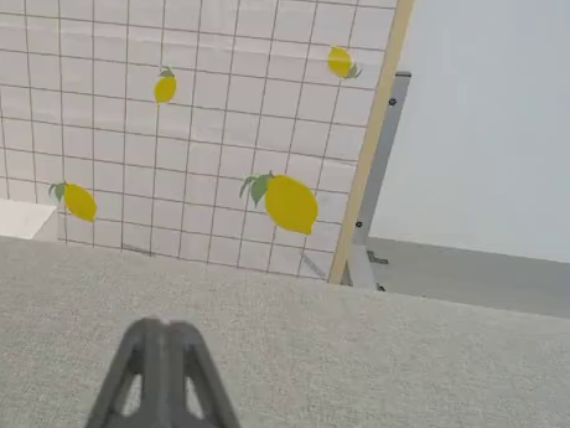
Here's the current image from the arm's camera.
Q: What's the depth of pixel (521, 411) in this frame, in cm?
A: 35.0 cm.
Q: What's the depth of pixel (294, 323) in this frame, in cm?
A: 38.9 cm.
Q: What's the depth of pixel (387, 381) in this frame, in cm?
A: 35.0 cm.
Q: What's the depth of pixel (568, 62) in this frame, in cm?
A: 104.4 cm.
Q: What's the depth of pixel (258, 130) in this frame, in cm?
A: 89.5 cm.
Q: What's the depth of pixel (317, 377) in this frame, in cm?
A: 34.1 cm.
